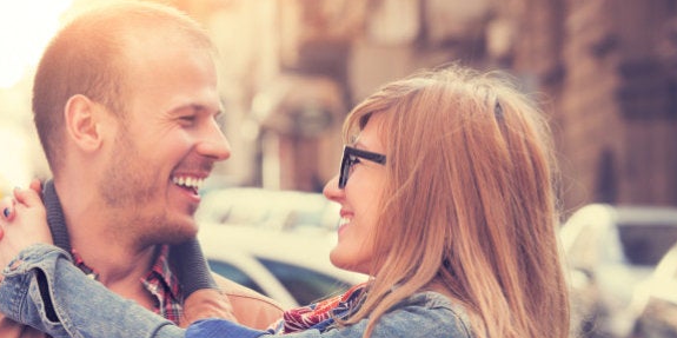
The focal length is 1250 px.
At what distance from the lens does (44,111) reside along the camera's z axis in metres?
3.09

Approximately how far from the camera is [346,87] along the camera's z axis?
3468cm

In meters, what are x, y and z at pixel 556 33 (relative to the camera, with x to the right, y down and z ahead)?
(4.00, -2.49, 22.92)

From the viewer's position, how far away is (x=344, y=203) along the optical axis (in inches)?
124

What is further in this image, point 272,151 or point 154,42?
point 272,151

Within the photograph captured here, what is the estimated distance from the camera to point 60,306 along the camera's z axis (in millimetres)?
2766

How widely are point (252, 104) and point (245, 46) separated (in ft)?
9.67

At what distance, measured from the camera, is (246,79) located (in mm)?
53256

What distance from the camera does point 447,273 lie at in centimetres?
281

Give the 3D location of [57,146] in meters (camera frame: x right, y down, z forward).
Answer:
(-0.70, -0.06, 3.12)

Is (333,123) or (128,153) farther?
(333,123)

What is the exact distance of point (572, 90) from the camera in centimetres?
2092

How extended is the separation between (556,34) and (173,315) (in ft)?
67.0

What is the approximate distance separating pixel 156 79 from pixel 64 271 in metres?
0.54

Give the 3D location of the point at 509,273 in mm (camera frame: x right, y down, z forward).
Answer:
(387, 237, 2829)

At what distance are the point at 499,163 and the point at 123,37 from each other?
0.97 meters

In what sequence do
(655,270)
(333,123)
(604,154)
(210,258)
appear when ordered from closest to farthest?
1. (210,258)
2. (655,270)
3. (604,154)
4. (333,123)

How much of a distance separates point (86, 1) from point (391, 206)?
4.13ft

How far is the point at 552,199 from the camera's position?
120 inches

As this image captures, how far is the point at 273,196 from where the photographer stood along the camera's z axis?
605 inches

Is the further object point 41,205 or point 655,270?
point 655,270

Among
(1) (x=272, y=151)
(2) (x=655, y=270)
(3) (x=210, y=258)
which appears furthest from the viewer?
(1) (x=272, y=151)

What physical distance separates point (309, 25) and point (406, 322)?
31.3 m
